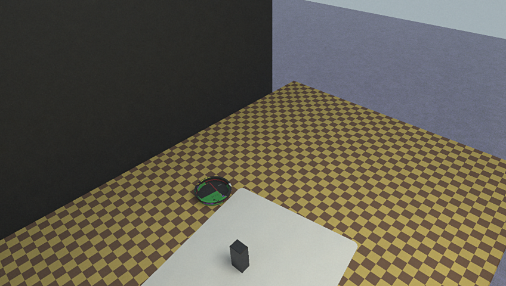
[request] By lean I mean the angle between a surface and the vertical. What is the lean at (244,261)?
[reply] Approximately 0°
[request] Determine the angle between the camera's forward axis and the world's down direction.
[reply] Approximately 53°
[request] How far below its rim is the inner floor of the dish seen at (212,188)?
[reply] Approximately 12 millimetres
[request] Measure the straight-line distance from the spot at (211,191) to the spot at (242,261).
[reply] Approximately 215 millimetres
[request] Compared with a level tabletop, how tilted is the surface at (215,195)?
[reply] Approximately 0°
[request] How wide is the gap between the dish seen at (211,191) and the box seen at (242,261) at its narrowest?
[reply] Approximately 137 millimetres
